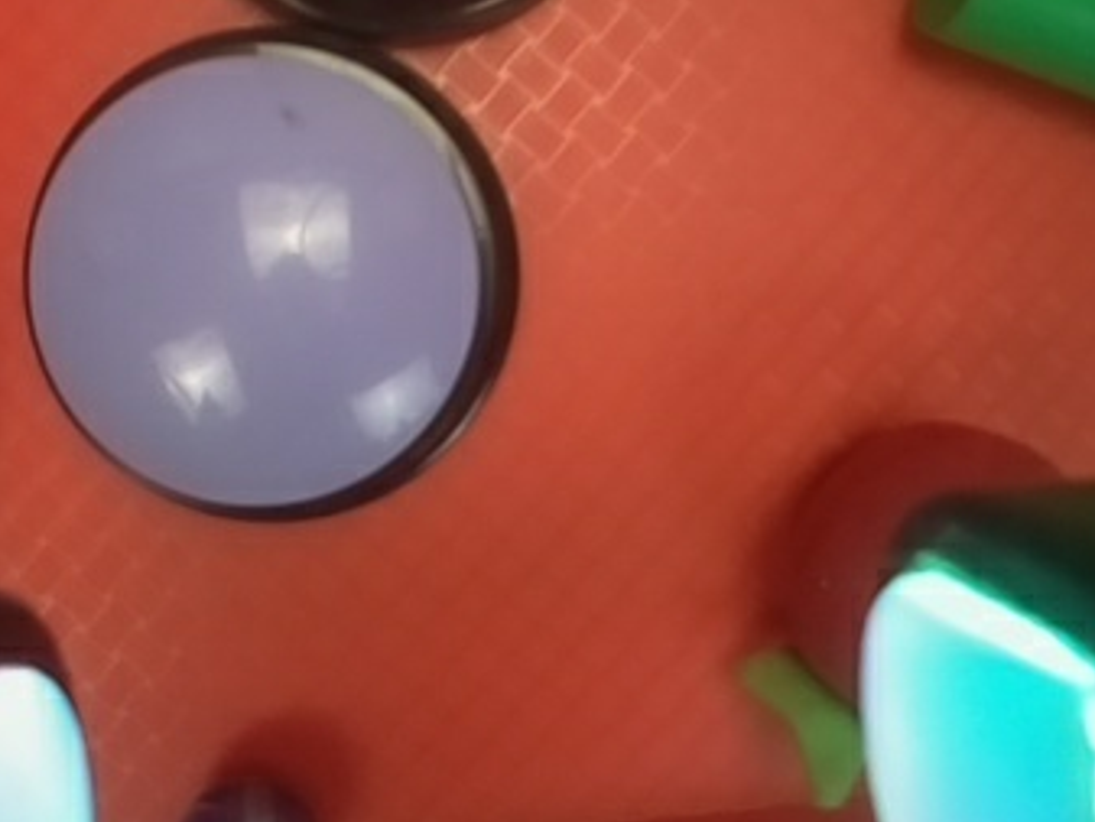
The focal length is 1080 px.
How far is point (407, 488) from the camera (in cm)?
20.2
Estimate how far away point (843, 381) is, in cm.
20.7
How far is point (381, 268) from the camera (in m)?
0.166
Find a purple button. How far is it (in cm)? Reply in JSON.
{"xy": [274, 248], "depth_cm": 16.3}
